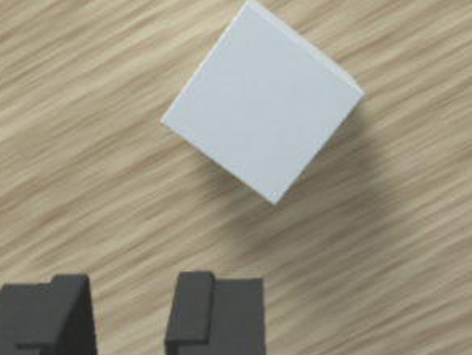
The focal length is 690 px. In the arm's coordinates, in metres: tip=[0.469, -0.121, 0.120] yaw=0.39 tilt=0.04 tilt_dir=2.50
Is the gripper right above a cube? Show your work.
Cube: pixel (262, 102)
Where the gripper would land: (209, 126)
Error right in the picture: about 0.022 m
Error up in the picture: about 0.018 m
Picture right, in the arm's axes = (cos(yaw), sin(yaw)) = (cos(0.39), sin(0.39)) = (0.925, 0.380)
Picture up, in the arm's axes = (-sin(yaw), cos(yaw)) = (-0.380, 0.925)
Move = error right * picture right + error up * picture up = 0.022 * (0.925, 0.380) + 0.018 * (-0.380, 0.925) = (0.014, 0.025) m
New position = tip + move = (0.469, -0.121) + (0.014, 0.025) = (0.483, -0.096) m
Distance to move = sqrt(0.014^2 + 0.025^2) = 0.029 m
Lined up (within 0.02 m)? 0.029 >= 0.02, so no
